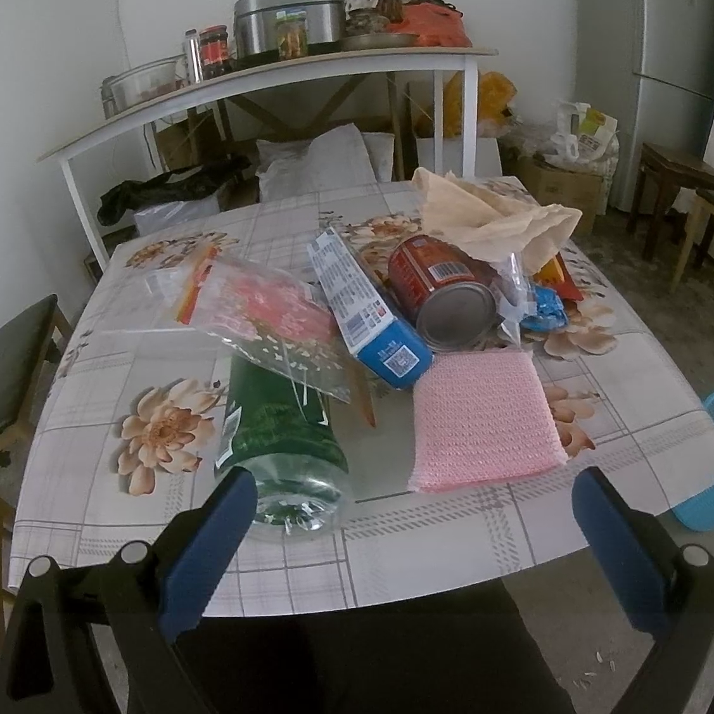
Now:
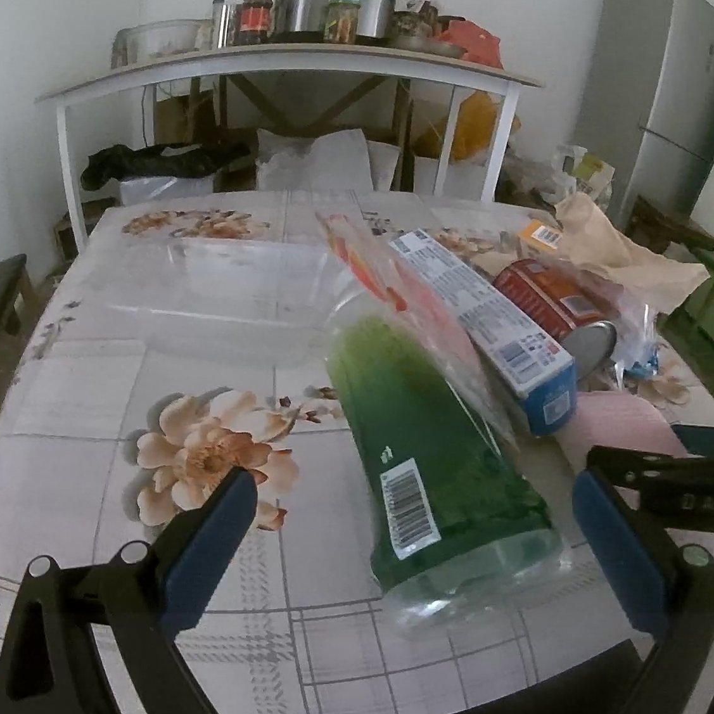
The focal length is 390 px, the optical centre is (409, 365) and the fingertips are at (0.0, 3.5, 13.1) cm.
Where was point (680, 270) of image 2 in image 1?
[522, 217]
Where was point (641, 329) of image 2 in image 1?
[513, 282]
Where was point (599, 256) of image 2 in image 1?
[461, 219]
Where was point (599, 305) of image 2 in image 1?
[476, 266]
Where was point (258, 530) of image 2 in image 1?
[181, 472]
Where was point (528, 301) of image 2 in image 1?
[405, 273]
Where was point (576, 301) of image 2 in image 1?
[444, 267]
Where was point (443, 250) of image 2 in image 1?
[340, 243]
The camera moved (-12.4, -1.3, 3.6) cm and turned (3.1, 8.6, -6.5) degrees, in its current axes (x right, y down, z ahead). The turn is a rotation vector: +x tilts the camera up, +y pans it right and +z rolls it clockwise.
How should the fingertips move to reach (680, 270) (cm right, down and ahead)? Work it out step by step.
Same point in image 1: (522, 217)
Lens distortion: too large to triangulate
Depth by eye ≈ 19.4 cm
Right of the camera ≈ 16.8 cm
Down from the camera ≈ -5.9 cm
From the fingertips = (right, down, depth) − fingertips = (16.8, -5.9, 19.4) − (0.0, 3.5, 13.1) = (16.8, -9.4, 6.3) cm
Between the fingers? no
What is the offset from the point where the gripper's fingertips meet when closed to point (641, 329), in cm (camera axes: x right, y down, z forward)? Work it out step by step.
Same point in image 1: (513, 282)
Lens distortion: too large to triangulate
Depth by eye ≈ 23.7 cm
Right of the camera ≈ 16.2 cm
Down from the camera ≈ -2.5 cm
From the fingertips = (right, down, depth) − fingertips = (16.2, -2.5, 23.7) − (0.0, 3.5, 13.1) = (16.2, -6.0, 10.6) cm
Between the fingers? no
